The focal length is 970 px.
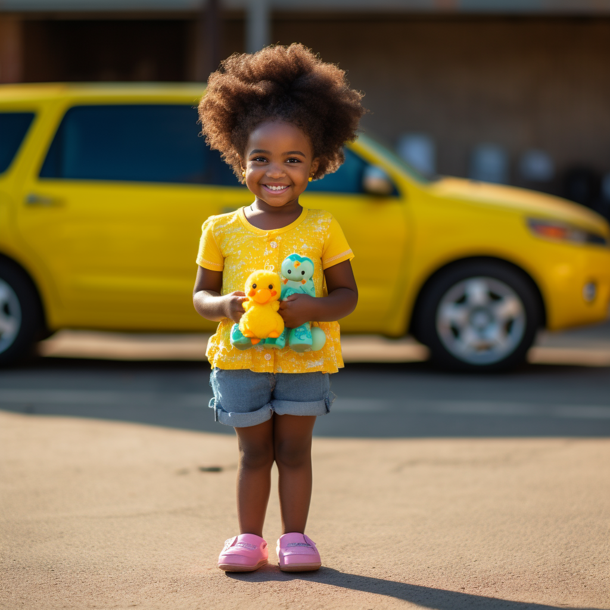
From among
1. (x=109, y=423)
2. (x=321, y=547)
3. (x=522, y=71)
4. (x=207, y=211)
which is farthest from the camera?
(x=522, y=71)

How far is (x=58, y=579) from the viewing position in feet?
9.27

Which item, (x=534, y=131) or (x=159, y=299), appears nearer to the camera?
(x=159, y=299)

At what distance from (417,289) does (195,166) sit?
1.71 meters

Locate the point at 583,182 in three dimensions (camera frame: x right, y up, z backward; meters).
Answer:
(3.68, 1.62, -12.75)

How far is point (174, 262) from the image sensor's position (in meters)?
6.41

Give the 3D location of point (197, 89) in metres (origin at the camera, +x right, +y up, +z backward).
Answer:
(-0.76, 1.52, -6.82)

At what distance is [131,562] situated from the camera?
2973 mm

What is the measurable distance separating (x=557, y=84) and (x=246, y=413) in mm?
10919

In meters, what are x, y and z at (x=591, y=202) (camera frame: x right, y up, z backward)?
(3.83, 1.36, -12.90)

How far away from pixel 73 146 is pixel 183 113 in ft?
2.54

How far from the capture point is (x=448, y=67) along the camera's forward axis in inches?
496

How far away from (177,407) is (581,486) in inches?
96.8

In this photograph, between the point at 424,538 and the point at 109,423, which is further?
the point at 109,423

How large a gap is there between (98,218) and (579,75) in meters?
8.34

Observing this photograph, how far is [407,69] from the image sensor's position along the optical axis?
12648 mm

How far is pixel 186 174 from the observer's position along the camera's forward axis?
21.4 ft

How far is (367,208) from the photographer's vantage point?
6406 mm

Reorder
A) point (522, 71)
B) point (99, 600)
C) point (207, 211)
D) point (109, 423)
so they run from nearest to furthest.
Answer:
point (99, 600), point (109, 423), point (207, 211), point (522, 71)

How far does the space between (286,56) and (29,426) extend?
2.83 m

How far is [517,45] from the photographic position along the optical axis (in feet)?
41.2

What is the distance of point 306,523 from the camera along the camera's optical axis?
3354mm

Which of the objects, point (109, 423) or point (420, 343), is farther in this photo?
point (420, 343)
